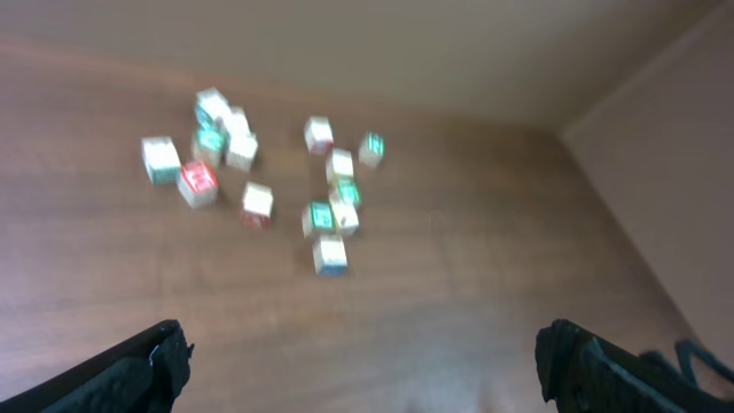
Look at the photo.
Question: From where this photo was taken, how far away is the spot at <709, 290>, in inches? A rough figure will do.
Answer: Maybe 29 inches.

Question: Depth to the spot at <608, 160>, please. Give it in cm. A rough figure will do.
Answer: The spot at <608, 160> sits about 91 centimetres away.

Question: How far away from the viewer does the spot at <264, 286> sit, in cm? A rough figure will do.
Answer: It's 41 centimetres away.

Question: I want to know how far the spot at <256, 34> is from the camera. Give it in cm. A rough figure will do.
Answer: 51 centimetres, roughly.

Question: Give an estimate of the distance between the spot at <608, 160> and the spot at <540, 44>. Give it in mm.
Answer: About 399 millimetres.

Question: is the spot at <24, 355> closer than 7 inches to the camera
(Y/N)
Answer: N.

